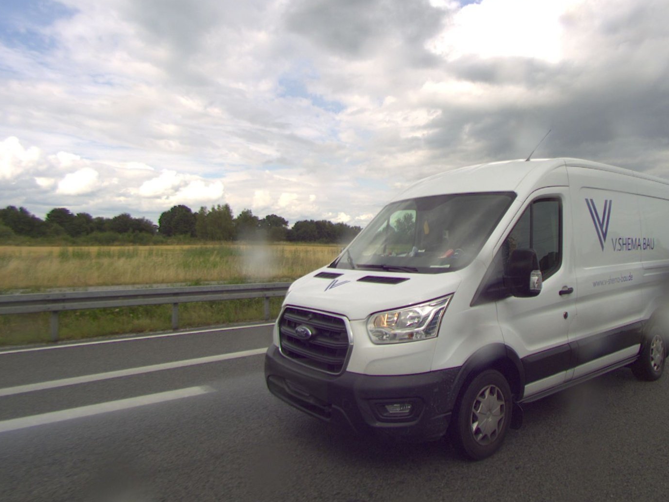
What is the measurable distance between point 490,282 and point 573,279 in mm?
1075

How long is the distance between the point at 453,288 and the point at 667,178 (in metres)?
4.13

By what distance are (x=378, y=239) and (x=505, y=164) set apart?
1499 millimetres

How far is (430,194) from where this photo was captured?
506cm

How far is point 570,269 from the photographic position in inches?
160

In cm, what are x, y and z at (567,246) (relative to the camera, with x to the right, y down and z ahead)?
(219, -4, 431)

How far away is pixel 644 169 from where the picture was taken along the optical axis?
524cm

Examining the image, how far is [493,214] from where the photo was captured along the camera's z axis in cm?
519

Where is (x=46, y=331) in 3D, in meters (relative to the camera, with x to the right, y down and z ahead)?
(-5.17, 1.40, 9.20)

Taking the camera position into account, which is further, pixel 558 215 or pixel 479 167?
pixel 479 167

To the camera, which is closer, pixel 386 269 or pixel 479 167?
pixel 386 269

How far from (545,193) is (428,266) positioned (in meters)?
1.22

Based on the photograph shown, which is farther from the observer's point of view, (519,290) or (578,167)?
(578,167)

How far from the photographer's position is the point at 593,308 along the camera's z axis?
427cm

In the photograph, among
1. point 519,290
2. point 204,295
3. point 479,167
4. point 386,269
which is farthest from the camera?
point 204,295

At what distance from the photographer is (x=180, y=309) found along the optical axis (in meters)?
12.2

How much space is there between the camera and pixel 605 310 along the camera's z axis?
441 centimetres

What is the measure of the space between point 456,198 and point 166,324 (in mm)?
7276

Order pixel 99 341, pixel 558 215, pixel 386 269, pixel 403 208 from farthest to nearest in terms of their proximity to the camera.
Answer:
1. pixel 99 341
2. pixel 403 208
3. pixel 558 215
4. pixel 386 269

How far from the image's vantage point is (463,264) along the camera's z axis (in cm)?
361

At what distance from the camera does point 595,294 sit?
430 cm

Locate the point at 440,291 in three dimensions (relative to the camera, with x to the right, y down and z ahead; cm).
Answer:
(77, 28, 343)

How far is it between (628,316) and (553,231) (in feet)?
4.33
